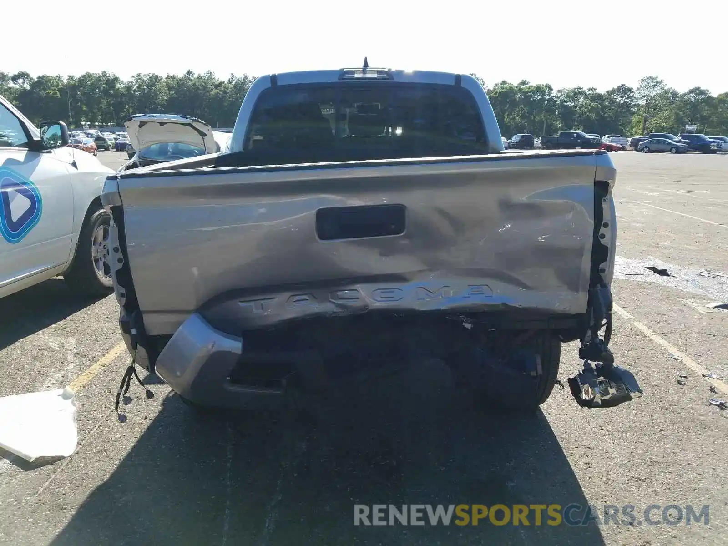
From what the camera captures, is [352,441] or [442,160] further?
[352,441]

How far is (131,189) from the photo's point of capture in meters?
2.38

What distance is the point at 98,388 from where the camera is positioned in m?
3.96

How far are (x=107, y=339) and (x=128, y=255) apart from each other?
9.13 ft

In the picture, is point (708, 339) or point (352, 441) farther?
point (708, 339)

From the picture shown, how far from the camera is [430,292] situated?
2539 mm

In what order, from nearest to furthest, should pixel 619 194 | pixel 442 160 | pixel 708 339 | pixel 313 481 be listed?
pixel 442 160 < pixel 313 481 < pixel 708 339 < pixel 619 194

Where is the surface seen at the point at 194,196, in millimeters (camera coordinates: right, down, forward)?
(-724, -328, 2389)

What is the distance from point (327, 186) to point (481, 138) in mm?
2255

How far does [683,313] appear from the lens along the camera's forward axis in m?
5.73

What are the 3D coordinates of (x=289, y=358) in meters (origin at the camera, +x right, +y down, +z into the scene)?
(-0.33, 0.38, 2.49)

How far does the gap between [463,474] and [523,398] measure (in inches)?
26.1

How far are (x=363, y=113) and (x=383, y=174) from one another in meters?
2.22

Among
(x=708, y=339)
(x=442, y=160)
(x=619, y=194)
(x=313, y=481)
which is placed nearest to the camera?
(x=442, y=160)

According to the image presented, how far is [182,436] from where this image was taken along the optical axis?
340 centimetres

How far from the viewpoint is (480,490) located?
2.86 metres

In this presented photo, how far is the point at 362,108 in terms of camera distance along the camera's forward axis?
4438 millimetres

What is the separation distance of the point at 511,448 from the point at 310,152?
8.47 feet

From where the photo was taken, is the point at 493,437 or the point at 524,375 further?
the point at 493,437

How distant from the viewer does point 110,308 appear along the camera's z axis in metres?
5.75

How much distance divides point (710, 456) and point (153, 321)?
10.2 feet

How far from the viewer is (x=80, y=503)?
2740 mm

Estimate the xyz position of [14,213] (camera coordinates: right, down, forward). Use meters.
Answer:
(-2.84, -0.48, 4.53)
